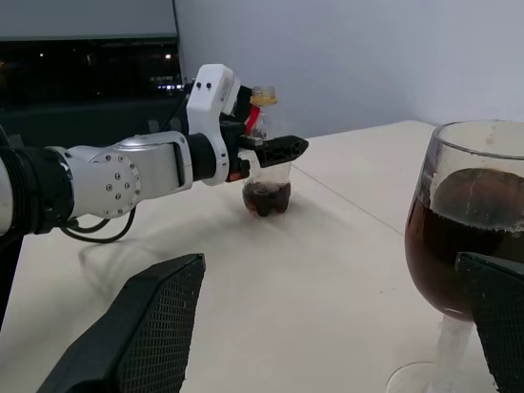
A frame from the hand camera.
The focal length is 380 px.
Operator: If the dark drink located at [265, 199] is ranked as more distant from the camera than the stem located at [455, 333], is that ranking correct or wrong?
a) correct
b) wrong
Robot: a) correct
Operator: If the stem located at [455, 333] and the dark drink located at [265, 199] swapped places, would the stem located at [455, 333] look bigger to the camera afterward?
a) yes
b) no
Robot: b) no
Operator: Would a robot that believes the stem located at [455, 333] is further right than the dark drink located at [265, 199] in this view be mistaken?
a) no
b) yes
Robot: a) no
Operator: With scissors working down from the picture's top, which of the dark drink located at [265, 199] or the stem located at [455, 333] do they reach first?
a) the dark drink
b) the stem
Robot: a) the dark drink
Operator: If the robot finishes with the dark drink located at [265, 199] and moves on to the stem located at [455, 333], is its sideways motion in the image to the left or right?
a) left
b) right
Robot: b) right
